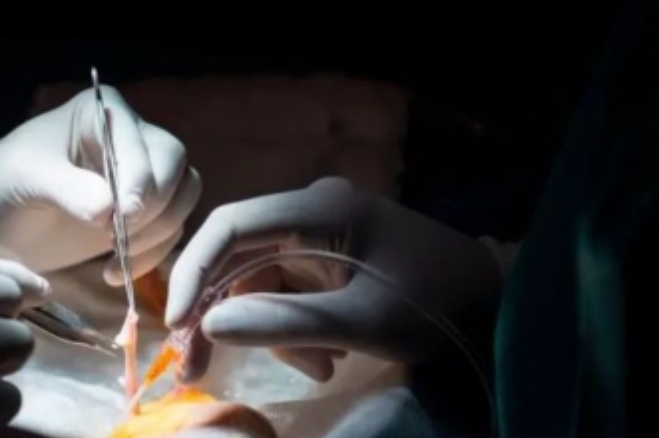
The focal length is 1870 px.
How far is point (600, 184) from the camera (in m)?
0.76
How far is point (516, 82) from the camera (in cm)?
101.4
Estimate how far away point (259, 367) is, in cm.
100.3
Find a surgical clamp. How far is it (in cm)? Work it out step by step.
Pixel: (114, 186)
Endpoints: (94, 68), (132, 313)
Apparent span = √((132 − 94)² + (313 − 68)²) = 248 px
Real span ≈ 12.6 cm
Depth = focal length × real span / apparent span = 1870 × 12.6 / 248 = 95.0 cm
